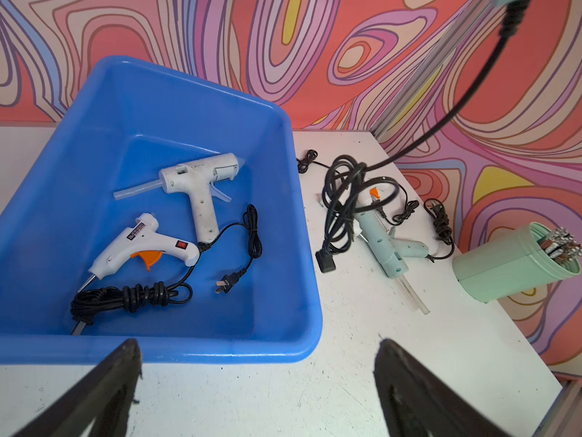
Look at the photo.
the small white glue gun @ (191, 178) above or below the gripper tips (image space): above
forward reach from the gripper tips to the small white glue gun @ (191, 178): 32.9 centimeters
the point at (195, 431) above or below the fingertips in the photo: below
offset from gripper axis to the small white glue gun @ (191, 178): 11.0 centimeters to the left, then 4.6 centimeters down
